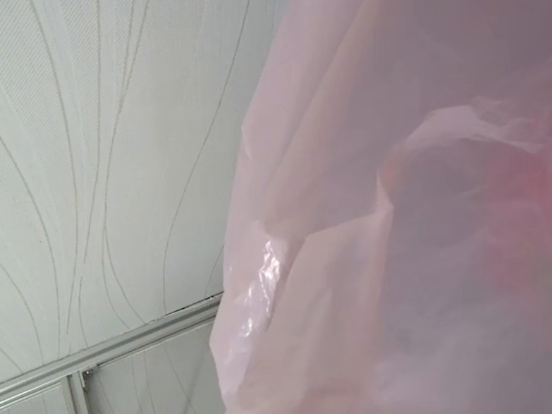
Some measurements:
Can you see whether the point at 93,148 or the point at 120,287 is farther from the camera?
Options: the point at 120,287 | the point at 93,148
the point at 120,287
